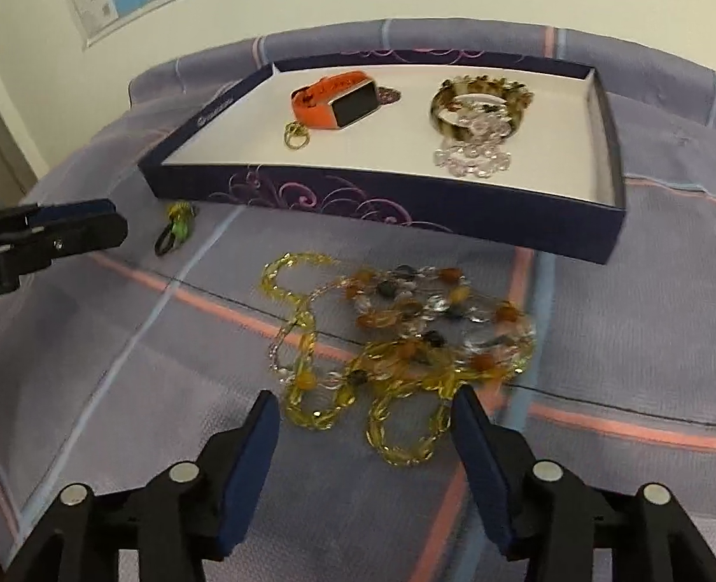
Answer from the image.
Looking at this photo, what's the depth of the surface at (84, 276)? That's 219 millimeters.
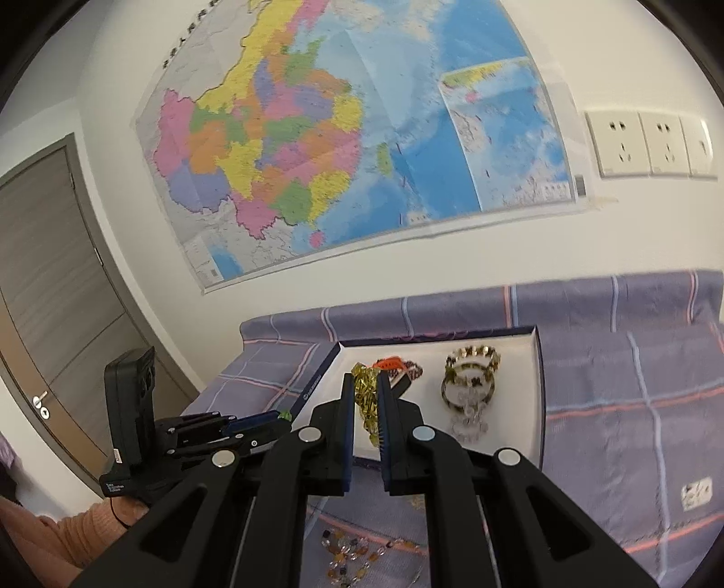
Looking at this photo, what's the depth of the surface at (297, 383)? That's 437 millimeters.
